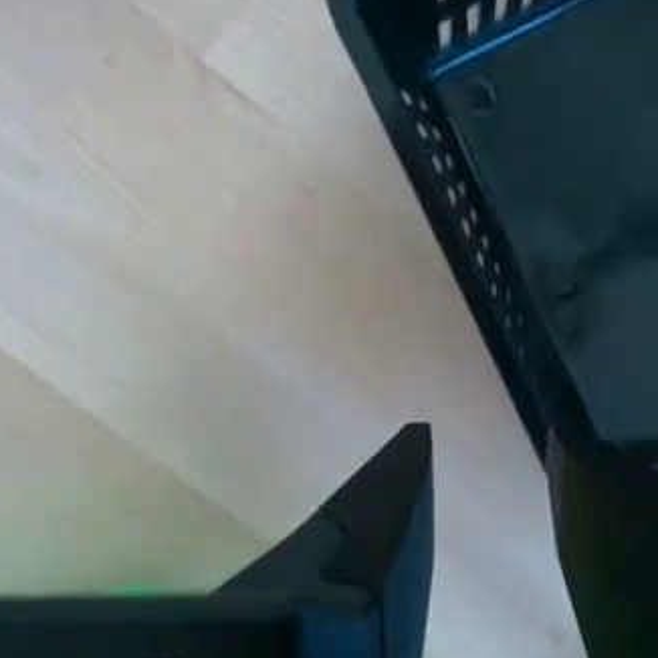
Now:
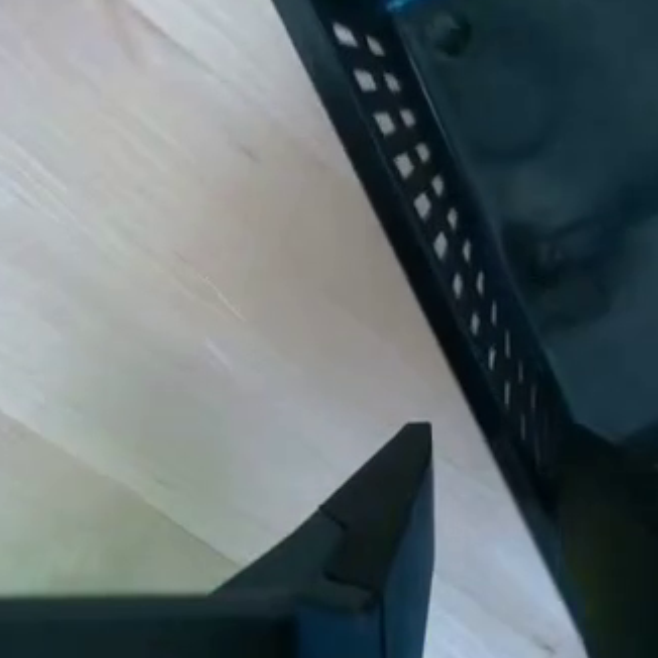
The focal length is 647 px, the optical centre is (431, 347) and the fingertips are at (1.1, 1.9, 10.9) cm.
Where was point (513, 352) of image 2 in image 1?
[536, 352]
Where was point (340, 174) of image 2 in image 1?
[386, 207]
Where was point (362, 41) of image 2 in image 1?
[415, 100]
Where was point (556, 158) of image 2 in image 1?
[571, 197]
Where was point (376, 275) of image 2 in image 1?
[419, 291]
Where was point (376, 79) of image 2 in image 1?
[427, 130]
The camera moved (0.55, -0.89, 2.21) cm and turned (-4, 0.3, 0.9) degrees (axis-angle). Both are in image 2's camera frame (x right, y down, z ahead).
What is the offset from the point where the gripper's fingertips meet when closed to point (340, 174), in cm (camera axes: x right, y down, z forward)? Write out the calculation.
Same point in image 1: (386, 207)
Lens distortion: small
Without the rotation = (386, 207) rotated by (4, -0.3, -0.9) degrees = (379, 160)
Disparity in x = 379 - 340 = 39 px
Pixels from centre = 379 - 431 = -52 px
Depth = (focal length × move right - pixels from centre × move ahead) / disparity = (647 × 0.55 - (-52) × 2.21) / 39 = (355.85 - (-114.92)) / 39 = 470.77 / 39 = 12.1 cm
Right of the camera = (x - centre x) × depth / focal length = (340 - 431) × 12.1 / 647 = -1.7 cm
Down from the camera = (y - centre y) × depth / focal length = (174 - 347) × 12.1 / 647 = -3.2 cm
From the fingertips = (right, down, depth) - fingertips = (-1.7, -3.2, 12.1) - (1.1, 1.9, 10.9) = (-2.8, -5.1, 1.2) cm
Would the fingertips close on that exact spot? no
